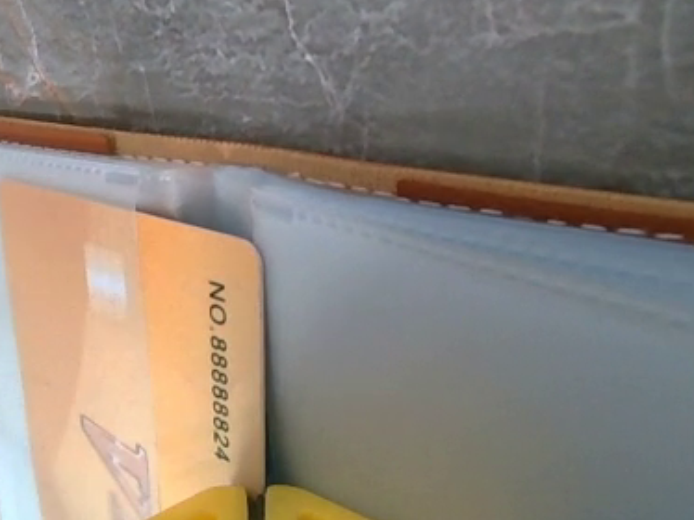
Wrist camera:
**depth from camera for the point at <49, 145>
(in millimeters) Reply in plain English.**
Estimated at 108 mm.

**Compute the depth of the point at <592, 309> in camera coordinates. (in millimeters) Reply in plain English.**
69 mm, roughly.

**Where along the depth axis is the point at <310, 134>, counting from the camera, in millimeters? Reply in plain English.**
It's 84 mm away.

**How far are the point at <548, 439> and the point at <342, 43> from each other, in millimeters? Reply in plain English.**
Estimated: 46 mm.

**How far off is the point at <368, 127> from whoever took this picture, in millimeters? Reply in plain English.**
That's 80 mm.

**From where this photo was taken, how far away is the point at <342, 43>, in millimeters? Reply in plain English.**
It's 78 mm away.

